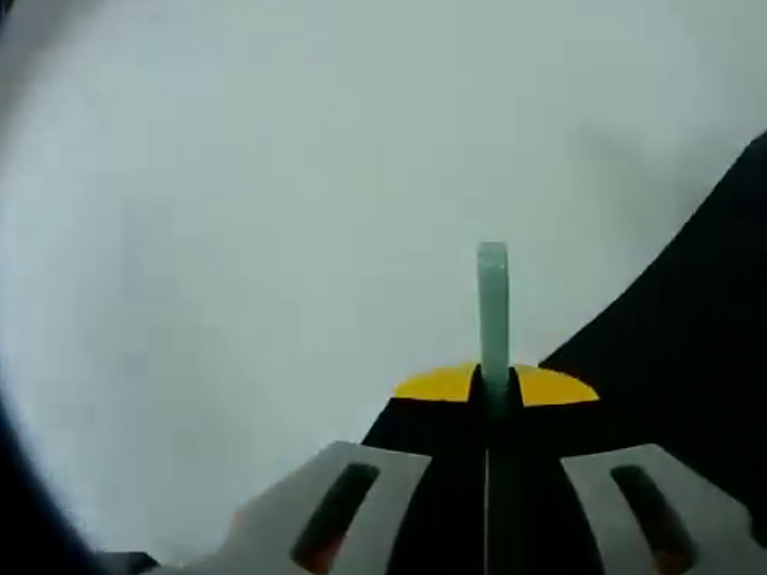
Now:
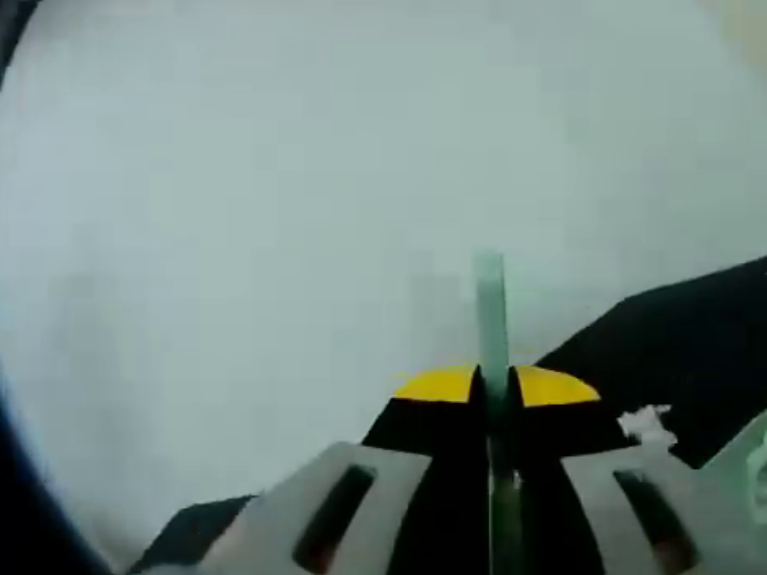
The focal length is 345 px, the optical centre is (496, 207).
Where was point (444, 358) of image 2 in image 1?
[634, 201]
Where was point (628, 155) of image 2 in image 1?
out of view
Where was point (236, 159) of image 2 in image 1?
[344, 33]
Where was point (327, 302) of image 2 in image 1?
[501, 156]
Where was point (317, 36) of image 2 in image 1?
out of view
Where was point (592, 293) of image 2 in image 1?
[731, 132]
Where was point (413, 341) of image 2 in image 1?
[602, 186]
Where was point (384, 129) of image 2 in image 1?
out of view
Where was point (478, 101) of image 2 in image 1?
out of view
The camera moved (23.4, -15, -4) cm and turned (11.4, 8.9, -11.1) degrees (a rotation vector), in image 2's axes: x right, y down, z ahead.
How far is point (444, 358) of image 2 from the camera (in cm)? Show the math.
Match in image 1: (634, 201)
Lens distortion: too large to triangulate
Depth ~ 60.8 cm
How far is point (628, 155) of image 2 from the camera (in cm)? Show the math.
Match in image 1: out of view, so can't triangulate
Depth ~ 78.7 cm
